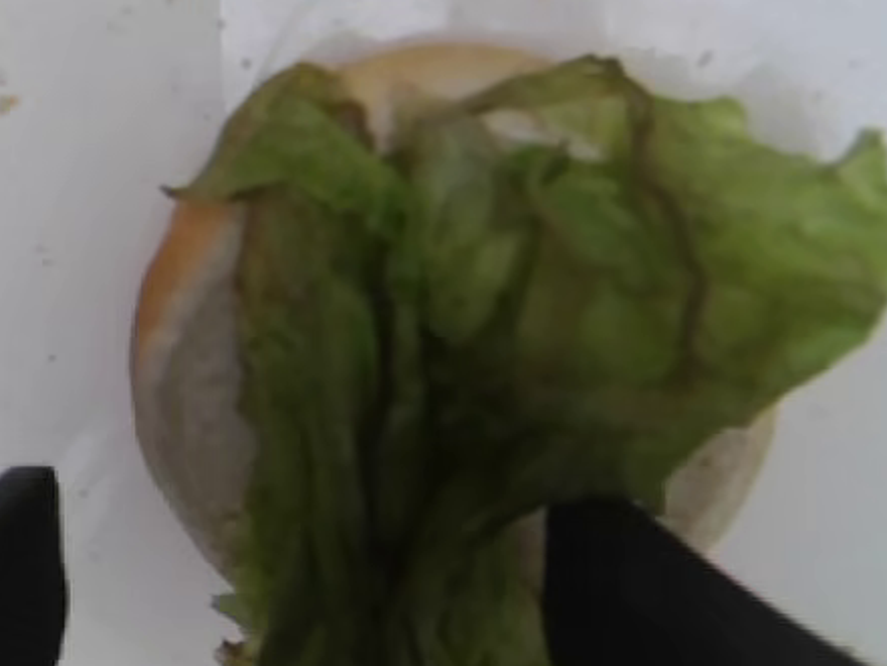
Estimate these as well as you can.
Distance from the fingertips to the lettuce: 3.7 centimetres.
